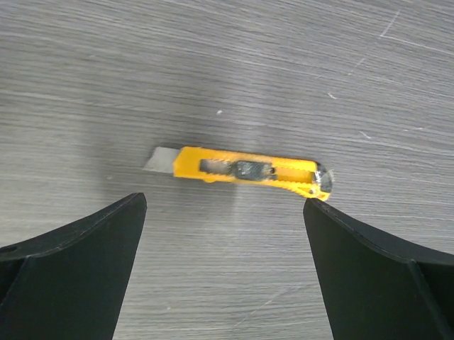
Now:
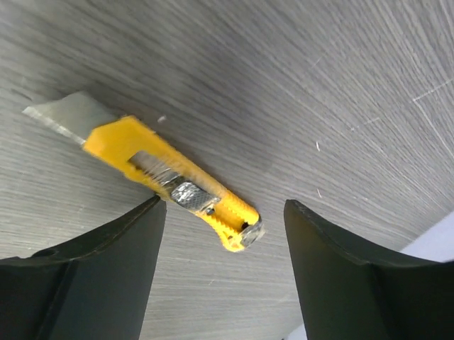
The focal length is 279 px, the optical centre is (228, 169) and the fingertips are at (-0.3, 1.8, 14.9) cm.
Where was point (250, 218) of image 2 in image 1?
[309, 166]
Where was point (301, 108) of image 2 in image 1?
[298, 74]
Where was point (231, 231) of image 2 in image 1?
[304, 184]
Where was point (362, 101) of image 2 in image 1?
[340, 53]
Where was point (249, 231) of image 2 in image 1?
[318, 177]
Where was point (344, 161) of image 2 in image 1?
[364, 100]
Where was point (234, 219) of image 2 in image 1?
[298, 172]
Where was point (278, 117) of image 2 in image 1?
[288, 86]
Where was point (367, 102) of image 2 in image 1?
[344, 52]
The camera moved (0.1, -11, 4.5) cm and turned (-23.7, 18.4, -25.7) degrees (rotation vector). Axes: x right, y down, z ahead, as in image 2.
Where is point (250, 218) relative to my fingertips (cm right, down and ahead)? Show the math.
In image 1: (309, 166)
Lens distortion: small
Corrected for the turn = (309, 166) rotated by (23.7, -18.4, 25.7) degrees = (241, 67)
Shift in y = 67 − 218 = -151 px
Pixels from centre = 67 − 169 = -102 px
Depth = (focal length × move down − pixels from centre × move ahead) ÷ shift = (279 × (-11) − (-102) × 4.5) ÷ (-151) = (-3069 − (-459)) ÷ (-151) = -2610 ÷ (-151) = 17.3 cm
Right of the camera = (x − centre x) × depth ÷ focal length = (250 − 228) × 17.3 ÷ 279 = 1.4 cm
Down from the camera = (y − centre y) × depth ÷ focal length = (218 − 169) × 17.3 ÷ 279 = 3.0 cm
Offset = (right, down, depth) − fingertips = (1.4, 3.0, 17.3) − (-0.3, 1.8, 14.9) = (1.7, 1.2, 2.4) cm
Between the fingers? no
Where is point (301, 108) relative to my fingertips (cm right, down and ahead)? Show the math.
In image 1: (298, 74)
Lens distortion: small
Corrected for the turn = (298, 74) rotated by (23.7, -18.4, 25.7) degrees = (283, -40)
Shift in y = -40 − 108 = -148 px
Pixels from centre = -40 − 169 = -209 px
Depth = (focal length × move down − pixels from centre × move ahead) ÷ shift = (279 × (-11) − (-209) × 4.5) ÷ (-148) = (-3069 − (-940.5)) ÷ (-148) = -2128.5 ÷ (-148) = 14.4 cm
Right of the camera = (x − centre x) × depth ÷ focal length = (301 − 228) × 14.4 ÷ 279 = 3.8 cm
Down from the camera = (y − centre y) × depth ÷ focal length = (108 − 169) × 14.4 ÷ 279 = -3.1 cm
Offset = (right, down, depth) − fingertips = (3.8, -3.1, 14.4) − (-0.3, 1.8, 14.9) = (4.1, -4.9, -0.5) cm
Between the fingers? no
